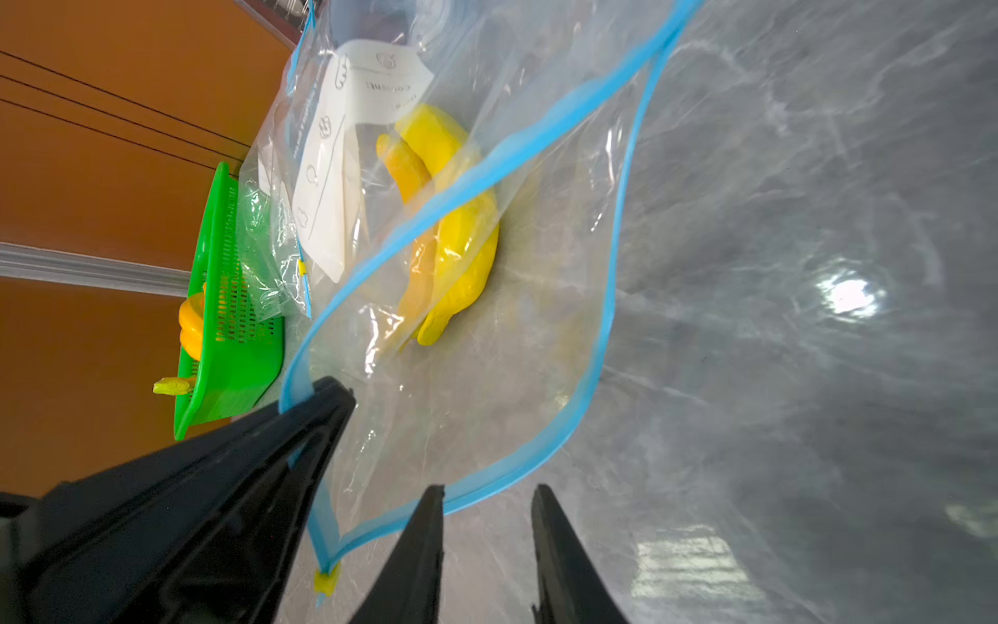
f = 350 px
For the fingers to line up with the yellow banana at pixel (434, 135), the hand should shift 34 mm left.
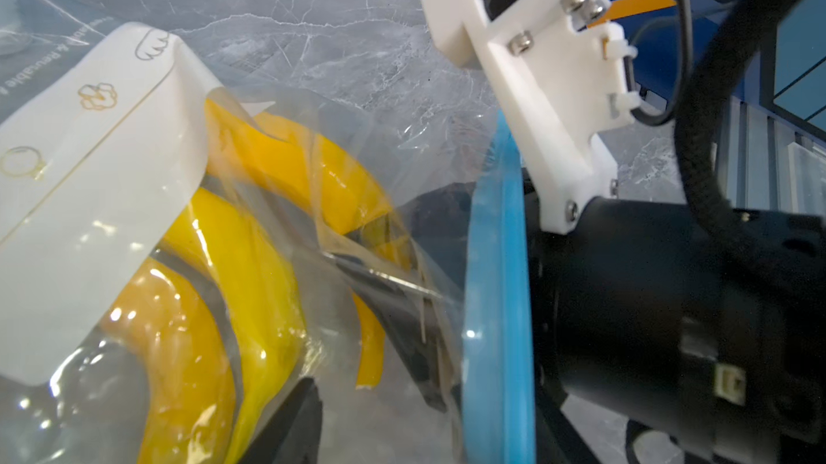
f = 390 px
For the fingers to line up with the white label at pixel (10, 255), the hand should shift 135 mm left.
